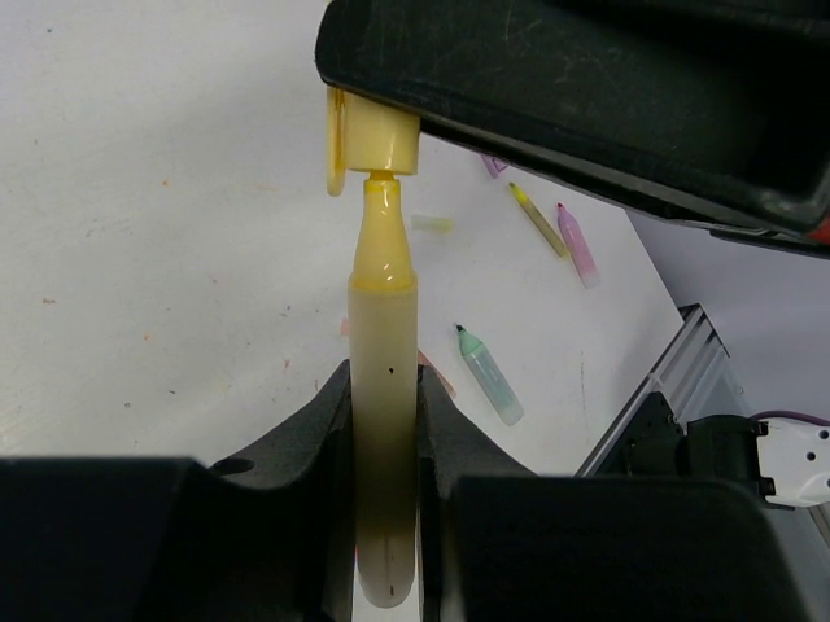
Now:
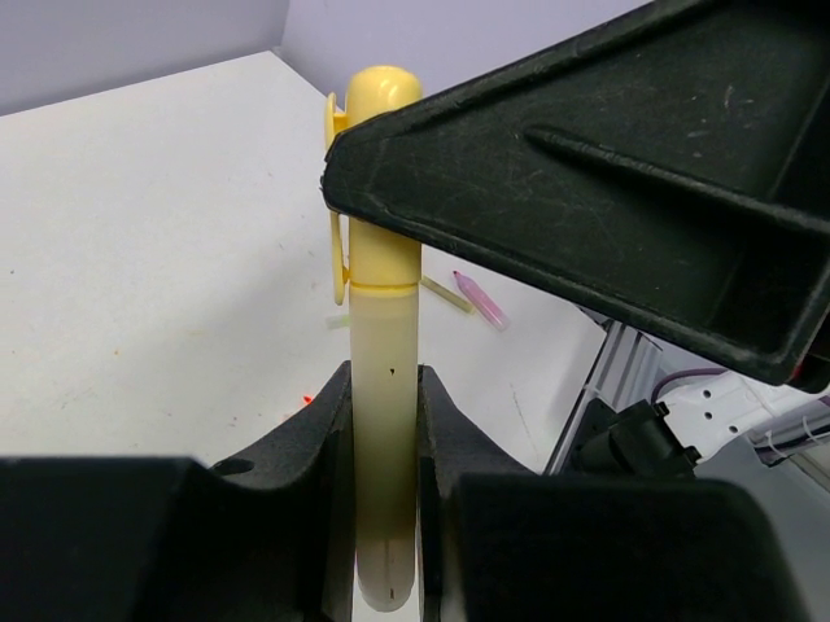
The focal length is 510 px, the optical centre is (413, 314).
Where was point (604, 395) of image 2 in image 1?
[666, 390]
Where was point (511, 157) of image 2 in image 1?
moved
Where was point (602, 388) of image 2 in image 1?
[666, 381]
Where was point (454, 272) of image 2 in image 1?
[559, 205]
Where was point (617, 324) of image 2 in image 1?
[697, 315]
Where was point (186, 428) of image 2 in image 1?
[233, 305]
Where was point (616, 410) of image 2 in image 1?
[673, 410]
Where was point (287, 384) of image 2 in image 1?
hidden
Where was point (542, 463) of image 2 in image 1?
[591, 446]
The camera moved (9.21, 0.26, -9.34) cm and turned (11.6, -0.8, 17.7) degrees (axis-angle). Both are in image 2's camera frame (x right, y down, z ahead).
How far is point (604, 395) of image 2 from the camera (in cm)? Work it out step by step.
Same point in image 1: (666, 390)
Lens distortion: small
Without the rotation = (666, 390) rotated by (-11.6, 0.8, -17.7) degrees = (712, 412)
Shift in x = 712 - 604 = 108 px
Pixels from centre = 712 - 413 = 299 px
Depth = (focal length * move right - pixels from centre * move ahead) / shift = (510 * 9.21 - 299 * (-9.34)) / 108 = (4697.1 - (-2792.66)) / 108 = 7489.76 / 108 = 69.3 cm
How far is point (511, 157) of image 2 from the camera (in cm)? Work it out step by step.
Same point in image 1: it moved, so can't triangulate
Estimated depth: about 8.4 cm
